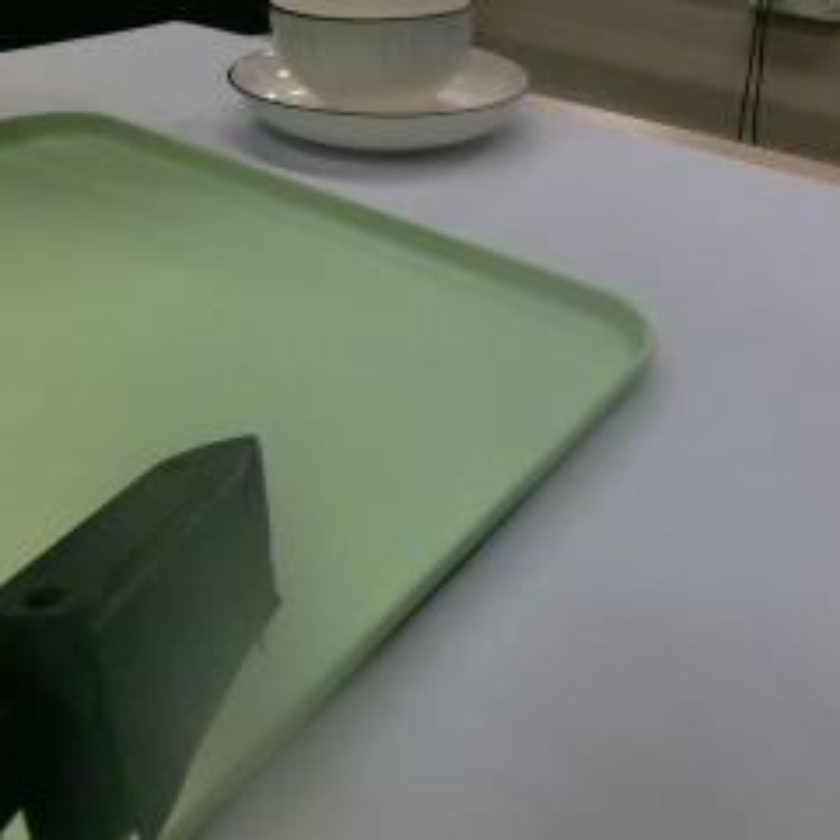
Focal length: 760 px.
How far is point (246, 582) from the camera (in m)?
0.086
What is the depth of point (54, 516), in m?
0.200
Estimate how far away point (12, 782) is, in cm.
6.1
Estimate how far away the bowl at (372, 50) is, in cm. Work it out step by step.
Real size ~ 9.7 cm
Edge pixels: (285, 56), (463, 56)
Size in pixels = 463 - 285 = 178 px
Depth = focal length * real size / size in pixels = 760 * 9.7 / 178 = 41.4 cm
